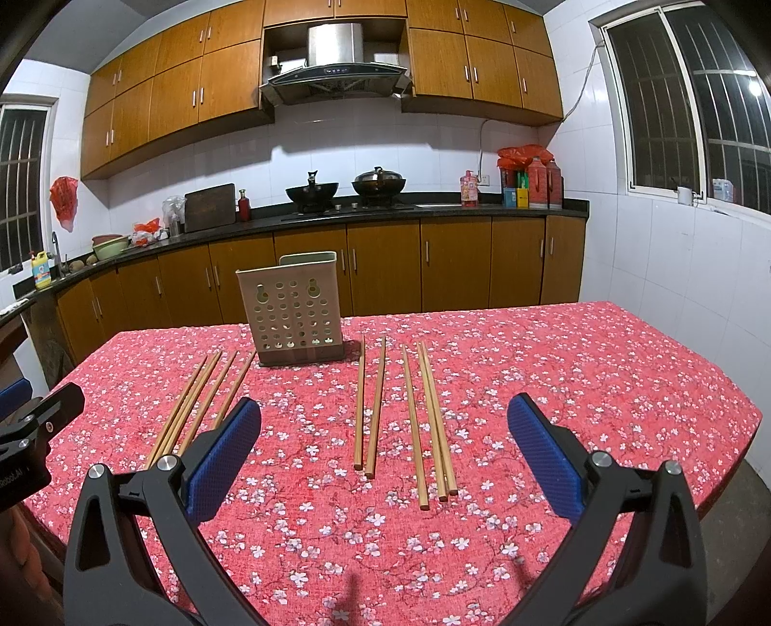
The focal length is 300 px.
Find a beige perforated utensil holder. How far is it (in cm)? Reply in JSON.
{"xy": [290, 301], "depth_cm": 37.0}
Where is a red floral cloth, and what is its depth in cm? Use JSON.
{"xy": [317, 542], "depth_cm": 16.4}
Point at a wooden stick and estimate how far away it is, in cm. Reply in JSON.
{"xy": [408, 377], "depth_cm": 35.8}
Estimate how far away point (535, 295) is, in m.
1.71
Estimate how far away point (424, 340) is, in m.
0.46
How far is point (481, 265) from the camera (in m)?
1.60
